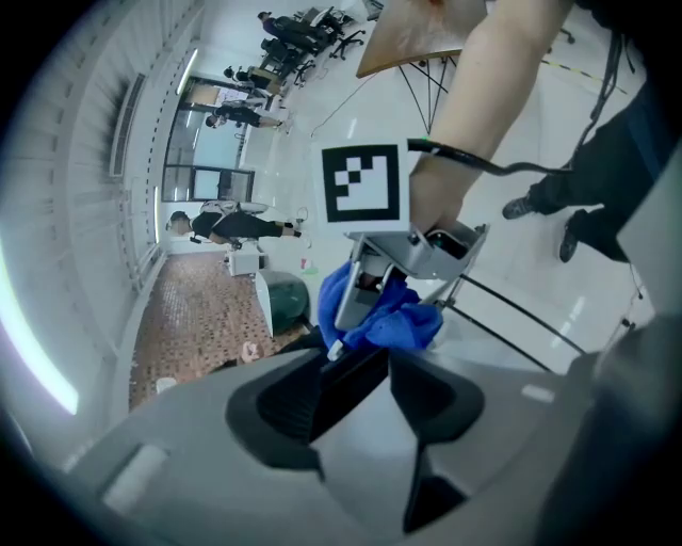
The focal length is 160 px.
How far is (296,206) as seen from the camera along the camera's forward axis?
1.95 meters

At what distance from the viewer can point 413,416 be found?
67mm

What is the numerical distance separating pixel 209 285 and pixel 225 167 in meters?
2.81

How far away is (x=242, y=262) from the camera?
9.304ft

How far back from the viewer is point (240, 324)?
1705 millimetres

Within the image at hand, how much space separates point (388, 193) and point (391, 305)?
0.11 m

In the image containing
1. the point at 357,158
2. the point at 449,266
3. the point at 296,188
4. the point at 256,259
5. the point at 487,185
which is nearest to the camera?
the point at 357,158

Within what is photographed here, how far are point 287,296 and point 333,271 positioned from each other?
60.9 centimetres

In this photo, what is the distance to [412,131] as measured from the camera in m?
0.82

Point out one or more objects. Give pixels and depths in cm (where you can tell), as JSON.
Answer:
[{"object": "black frame bar", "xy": [346, 389]}, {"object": "cloth", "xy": [389, 315], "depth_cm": 16.0}]

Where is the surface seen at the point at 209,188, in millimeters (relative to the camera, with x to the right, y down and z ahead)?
(-3338, -2049, 2817)

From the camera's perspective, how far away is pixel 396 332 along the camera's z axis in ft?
0.50

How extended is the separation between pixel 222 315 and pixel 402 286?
238.5 cm

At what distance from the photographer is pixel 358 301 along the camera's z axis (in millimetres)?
149

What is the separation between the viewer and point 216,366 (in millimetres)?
1108

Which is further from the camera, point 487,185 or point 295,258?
point 295,258

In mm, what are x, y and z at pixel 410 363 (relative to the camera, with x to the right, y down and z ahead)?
(31, 45, 72)

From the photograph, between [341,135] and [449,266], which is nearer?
[449,266]
